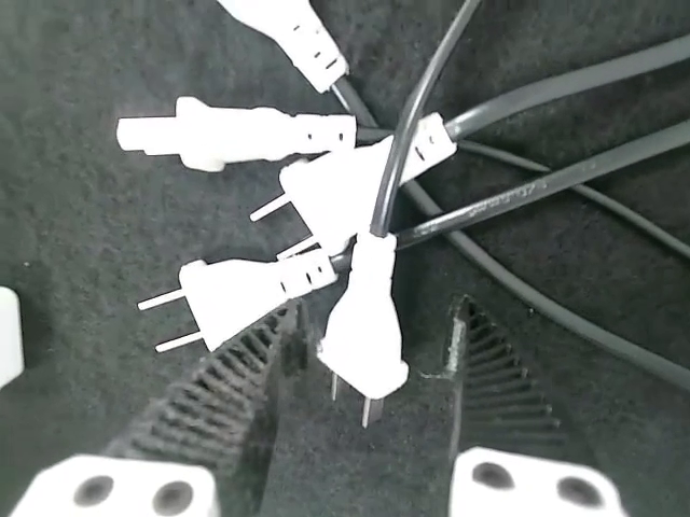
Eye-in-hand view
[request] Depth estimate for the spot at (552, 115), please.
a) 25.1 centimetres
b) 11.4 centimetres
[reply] b
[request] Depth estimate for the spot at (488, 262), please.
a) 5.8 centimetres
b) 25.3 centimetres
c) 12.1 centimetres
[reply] c
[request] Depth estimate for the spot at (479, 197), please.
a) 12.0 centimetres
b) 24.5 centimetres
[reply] a
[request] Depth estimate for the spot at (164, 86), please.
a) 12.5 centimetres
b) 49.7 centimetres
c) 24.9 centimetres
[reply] a
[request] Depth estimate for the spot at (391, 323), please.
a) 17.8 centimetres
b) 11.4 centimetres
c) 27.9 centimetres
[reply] b
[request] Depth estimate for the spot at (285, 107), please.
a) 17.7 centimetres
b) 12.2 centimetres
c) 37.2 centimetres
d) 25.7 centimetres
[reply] b
